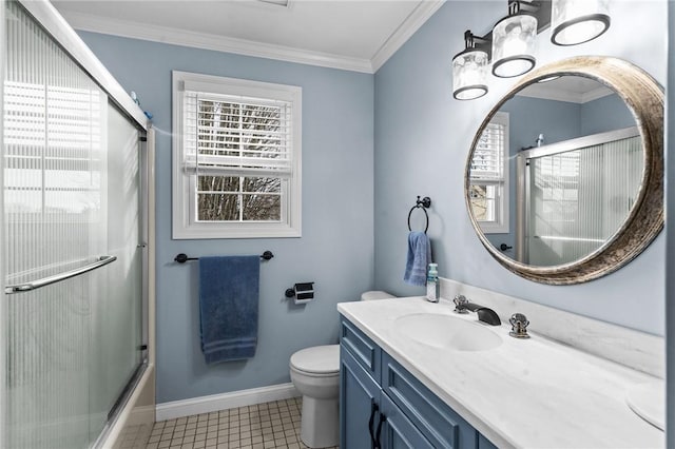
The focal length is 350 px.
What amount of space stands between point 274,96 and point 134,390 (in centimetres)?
191

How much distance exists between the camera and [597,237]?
1051 mm

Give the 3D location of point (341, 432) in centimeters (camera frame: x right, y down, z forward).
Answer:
(2, 98, 164)

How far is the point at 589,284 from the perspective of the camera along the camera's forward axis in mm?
1089

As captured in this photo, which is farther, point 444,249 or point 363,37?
point 363,37

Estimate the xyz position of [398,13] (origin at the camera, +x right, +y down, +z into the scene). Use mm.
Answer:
(345, -1204, 1981)

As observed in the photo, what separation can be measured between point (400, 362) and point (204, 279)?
1.49 meters

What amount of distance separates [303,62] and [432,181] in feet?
4.24

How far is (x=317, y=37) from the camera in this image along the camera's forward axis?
2230 millimetres

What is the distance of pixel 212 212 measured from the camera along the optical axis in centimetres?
230

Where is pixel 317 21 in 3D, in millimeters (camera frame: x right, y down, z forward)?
(-116, -1202, 2061)

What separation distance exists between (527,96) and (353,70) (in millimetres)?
1534

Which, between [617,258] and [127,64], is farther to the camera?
[127,64]

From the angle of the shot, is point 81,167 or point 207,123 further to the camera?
point 207,123

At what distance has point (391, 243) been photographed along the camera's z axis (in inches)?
91.6

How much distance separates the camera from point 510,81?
138 cm

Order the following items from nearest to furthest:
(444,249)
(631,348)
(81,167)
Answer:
(631,348), (81,167), (444,249)

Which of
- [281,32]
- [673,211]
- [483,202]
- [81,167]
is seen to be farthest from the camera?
[281,32]

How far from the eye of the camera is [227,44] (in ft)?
7.38

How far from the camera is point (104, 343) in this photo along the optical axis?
145 centimetres

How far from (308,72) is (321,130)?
0.41 meters

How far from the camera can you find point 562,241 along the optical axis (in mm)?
1166

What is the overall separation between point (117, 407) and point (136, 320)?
484 millimetres
